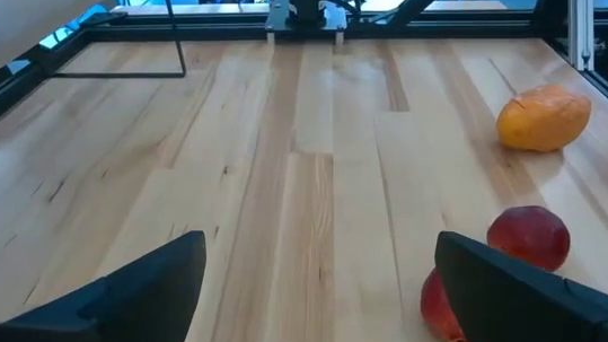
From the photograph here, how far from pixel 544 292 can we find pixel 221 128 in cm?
37.0

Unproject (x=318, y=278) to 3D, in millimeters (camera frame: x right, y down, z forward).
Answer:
(10, 76, 258)

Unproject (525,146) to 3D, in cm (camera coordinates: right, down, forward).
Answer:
(20.7, -2.3, 34.7)

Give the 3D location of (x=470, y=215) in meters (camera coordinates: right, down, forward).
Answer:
(0.137, 0.036, 0.301)

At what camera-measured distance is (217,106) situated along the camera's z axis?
0.44m

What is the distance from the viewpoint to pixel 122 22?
0.63 meters

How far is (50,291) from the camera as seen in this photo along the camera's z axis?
25.2 cm

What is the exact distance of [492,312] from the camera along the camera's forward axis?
0.268 ft

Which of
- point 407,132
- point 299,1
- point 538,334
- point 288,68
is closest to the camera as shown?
point 538,334

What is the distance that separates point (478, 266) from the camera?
8.7 cm

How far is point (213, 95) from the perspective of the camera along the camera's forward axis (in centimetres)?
46.1

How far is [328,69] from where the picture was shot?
1.675 ft

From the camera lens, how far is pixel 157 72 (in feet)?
1.69

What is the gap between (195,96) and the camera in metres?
0.46

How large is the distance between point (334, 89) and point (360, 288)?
0.28 m

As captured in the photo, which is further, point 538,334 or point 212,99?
point 212,99

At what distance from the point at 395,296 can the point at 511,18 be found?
21.37 inches

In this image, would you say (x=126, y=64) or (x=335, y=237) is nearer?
(x=335, y=237)

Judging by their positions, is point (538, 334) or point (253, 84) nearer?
point (538, 334)

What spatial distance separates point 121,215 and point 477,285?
0.973ft

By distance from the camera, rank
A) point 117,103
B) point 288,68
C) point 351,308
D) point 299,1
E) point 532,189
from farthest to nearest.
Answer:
point 299,1
point 288,68
point 117,103
point 532,189
point 351,308

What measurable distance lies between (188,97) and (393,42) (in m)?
0.33
